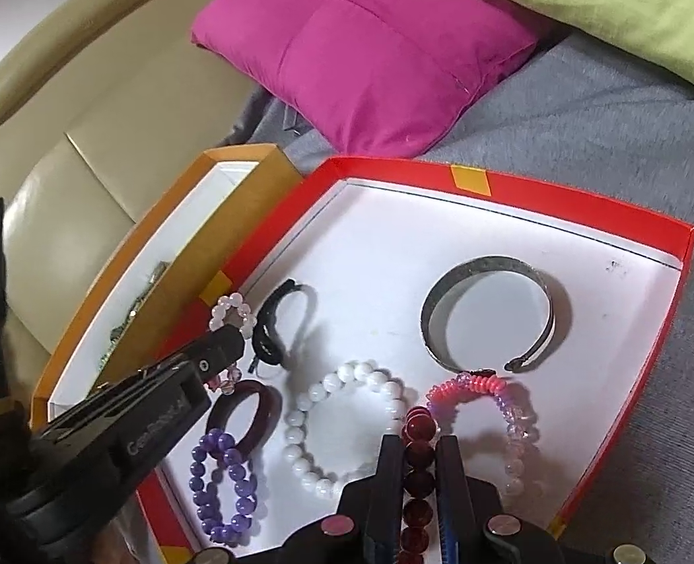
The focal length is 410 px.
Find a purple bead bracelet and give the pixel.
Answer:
[223, 483]

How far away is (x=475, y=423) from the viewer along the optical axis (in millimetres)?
150

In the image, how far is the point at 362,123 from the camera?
1.062ft

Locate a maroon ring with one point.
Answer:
(249,411)

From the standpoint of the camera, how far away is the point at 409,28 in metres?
0.31

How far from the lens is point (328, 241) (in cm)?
28.6

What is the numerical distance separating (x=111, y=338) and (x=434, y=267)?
365mm

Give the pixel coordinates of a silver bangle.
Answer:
(494,310)

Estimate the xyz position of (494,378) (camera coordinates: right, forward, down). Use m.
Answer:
(0.058, 0.151, 0.038)

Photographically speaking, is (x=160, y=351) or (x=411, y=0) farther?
(x=411, y=0)

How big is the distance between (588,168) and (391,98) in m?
0.17

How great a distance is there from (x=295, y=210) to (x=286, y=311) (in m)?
0.09

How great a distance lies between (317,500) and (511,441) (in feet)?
0.30

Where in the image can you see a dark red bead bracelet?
(418, 496)

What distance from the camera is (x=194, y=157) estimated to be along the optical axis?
0.48 meters

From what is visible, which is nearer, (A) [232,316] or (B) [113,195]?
(A) [232,316]

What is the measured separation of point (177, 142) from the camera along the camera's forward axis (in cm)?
47.5

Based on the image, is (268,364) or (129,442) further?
(268,364)

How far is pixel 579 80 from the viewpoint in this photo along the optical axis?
0.28 metres

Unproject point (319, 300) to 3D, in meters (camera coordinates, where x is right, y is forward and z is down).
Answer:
(-0.017, 0.250, 0.011)

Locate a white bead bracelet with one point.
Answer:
[335,424]

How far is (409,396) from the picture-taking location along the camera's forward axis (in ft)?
0.57
